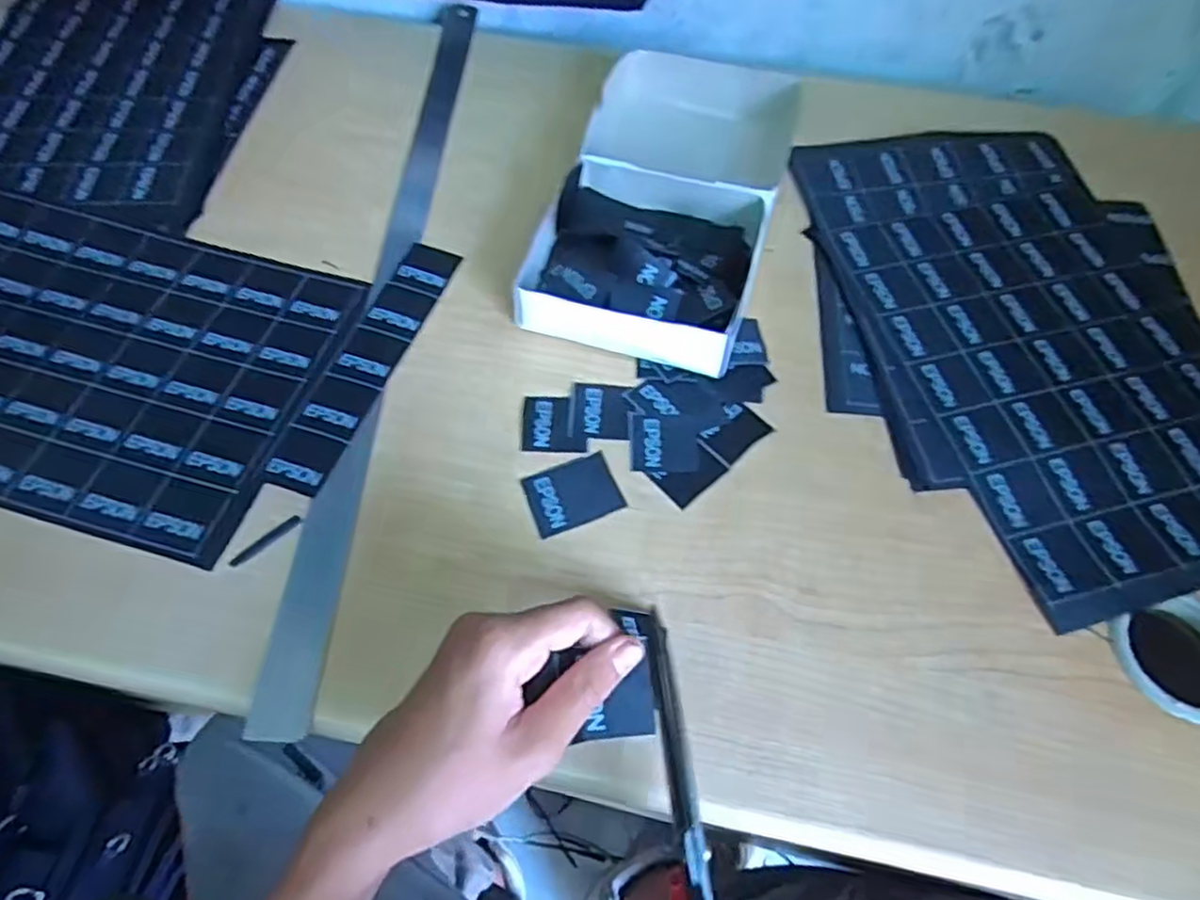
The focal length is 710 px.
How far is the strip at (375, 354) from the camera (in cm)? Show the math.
Endpoints: (436, 248), (283, 488)
Real size: about 17.9 cm
Size in the image = sqrt((436 - 283)^2 + (488 - 248)^2) = 285 px
Distance from the camera = focal length * real size / size in the image = 710 * 17.9 / 285 = 44.6 cm
